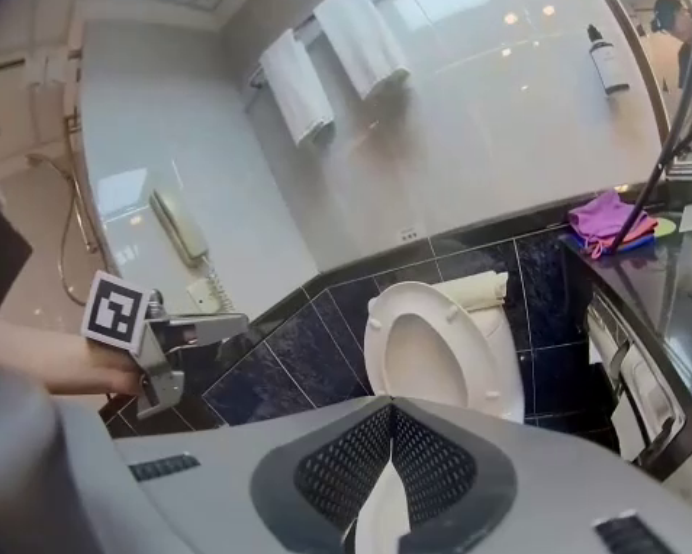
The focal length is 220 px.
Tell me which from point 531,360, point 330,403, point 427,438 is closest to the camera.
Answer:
point 427,438

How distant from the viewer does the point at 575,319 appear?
0.429 metres

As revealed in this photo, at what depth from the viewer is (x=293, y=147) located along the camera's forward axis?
27.76 inches

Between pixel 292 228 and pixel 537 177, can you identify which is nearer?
pixel 537 177

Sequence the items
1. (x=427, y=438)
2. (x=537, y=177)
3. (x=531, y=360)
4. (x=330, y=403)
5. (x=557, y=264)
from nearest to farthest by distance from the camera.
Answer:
(x=427, y=438)
(x=537, y=177)
(x=557, y=264)
(x=531, y=360)
(x=330, y=403)

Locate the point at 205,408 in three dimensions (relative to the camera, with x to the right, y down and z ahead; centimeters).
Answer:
(-36.8, 31.9, 47.5)

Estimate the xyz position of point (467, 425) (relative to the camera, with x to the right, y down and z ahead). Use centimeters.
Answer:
(4.5, 5.8, 6.6)

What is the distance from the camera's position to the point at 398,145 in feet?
1.749

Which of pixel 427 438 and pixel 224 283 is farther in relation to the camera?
pixel 224 283

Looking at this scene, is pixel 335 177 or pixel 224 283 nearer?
pixel 224 283

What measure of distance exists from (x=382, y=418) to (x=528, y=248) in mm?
604

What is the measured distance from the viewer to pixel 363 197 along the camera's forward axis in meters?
0.655

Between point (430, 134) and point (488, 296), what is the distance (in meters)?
0.448

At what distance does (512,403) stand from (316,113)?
3.157 ft

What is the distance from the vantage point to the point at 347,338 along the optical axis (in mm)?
928

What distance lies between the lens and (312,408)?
0.708 metres

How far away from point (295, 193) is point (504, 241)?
703 mm

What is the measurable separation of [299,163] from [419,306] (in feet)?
2.014

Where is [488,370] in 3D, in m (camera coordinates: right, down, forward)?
(0.321, 0.219, 0.411)

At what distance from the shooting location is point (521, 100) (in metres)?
0.326

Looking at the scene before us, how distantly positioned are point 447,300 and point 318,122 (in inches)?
21.70

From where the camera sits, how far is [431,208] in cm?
55.8

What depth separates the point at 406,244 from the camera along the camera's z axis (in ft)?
2.109
